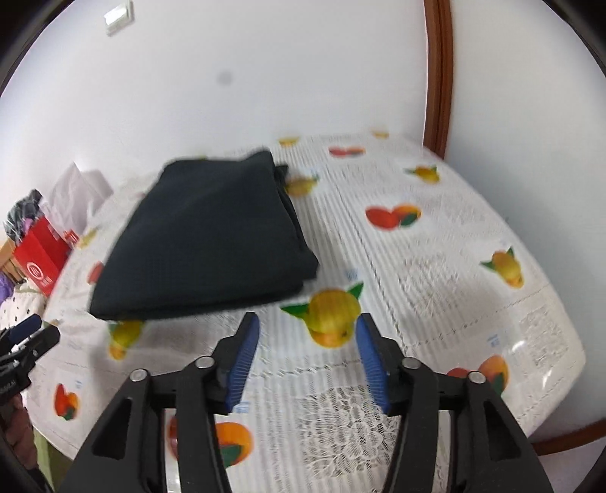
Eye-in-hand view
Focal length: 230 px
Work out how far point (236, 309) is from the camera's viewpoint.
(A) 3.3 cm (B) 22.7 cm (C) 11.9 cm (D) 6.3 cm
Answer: (B) 22.7 cm
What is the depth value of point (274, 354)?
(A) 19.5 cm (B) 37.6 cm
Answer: (A) 19.5 cm
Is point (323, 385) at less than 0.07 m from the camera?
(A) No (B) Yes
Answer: (A) No
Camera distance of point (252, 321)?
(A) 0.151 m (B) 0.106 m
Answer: (B) 0.106 m
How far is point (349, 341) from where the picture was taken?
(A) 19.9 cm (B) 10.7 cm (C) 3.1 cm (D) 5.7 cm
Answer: (A) 19.9 cm
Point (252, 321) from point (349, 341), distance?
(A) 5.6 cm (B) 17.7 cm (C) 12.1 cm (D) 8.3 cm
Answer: (C) 12.1 cm
